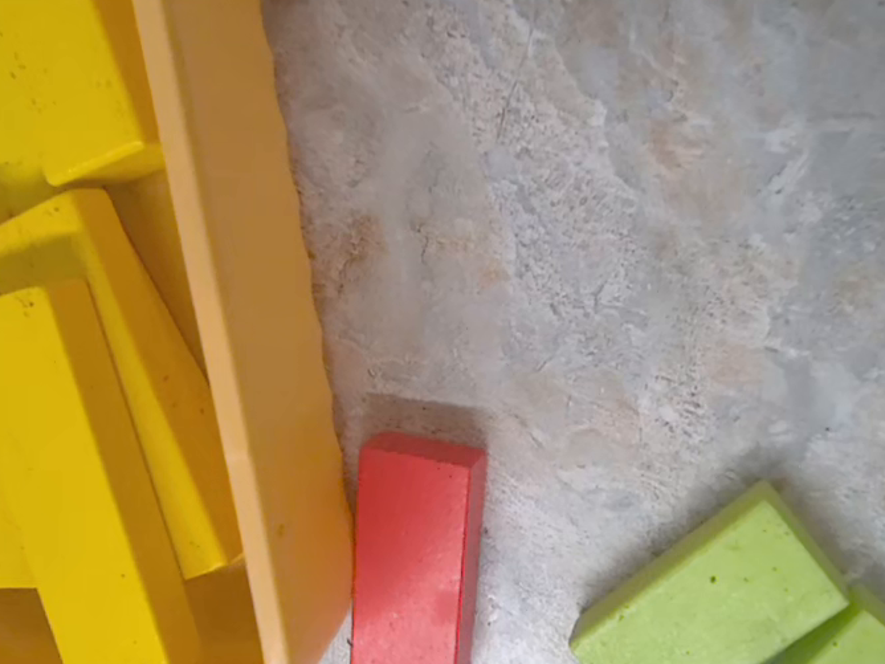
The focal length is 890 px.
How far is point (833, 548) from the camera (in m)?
0.213
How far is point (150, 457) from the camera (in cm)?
21.6
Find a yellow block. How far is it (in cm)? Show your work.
Position in the image: (33, 351)
Endpoints: (14, 510), (144, 468)
Size in the image = √((144 - 14)² + (510 - 468)²) = 137 px
True size ≈ 3.2 cm
Depth = focal length × true size / size in the image = 890 × 3.2 / 137 = 20.8 cm
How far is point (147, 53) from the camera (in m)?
0.158
